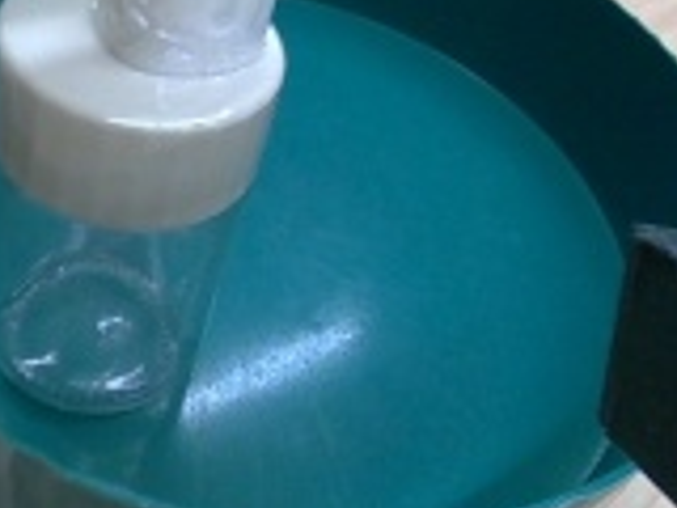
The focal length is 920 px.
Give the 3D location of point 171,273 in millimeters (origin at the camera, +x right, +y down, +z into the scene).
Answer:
(-37, 4, 201)

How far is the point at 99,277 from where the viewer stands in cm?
19.5

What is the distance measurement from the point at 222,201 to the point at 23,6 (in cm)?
5.8

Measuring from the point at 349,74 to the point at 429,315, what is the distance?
11.6 centimetres

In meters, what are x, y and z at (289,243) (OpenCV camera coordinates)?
(-0.017, -0.004, 0.309)

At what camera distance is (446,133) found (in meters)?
0.363

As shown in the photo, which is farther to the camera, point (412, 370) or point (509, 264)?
point (509, 264)

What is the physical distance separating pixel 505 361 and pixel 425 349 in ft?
0.081

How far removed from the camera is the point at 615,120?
34.2 centimetres

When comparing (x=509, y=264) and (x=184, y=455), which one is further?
(x=509, y=264)

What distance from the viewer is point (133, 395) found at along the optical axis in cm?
23.3

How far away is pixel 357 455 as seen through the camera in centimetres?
26.5

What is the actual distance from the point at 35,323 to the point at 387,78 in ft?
0.685

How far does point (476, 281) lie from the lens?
31.9cm

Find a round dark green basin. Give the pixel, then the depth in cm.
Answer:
(505, 95), 38.0 cm

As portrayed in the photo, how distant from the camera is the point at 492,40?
0.375m

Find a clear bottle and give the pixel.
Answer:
(116, 285)

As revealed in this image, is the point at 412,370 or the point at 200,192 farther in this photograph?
the point at 412,370

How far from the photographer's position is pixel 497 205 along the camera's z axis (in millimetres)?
344
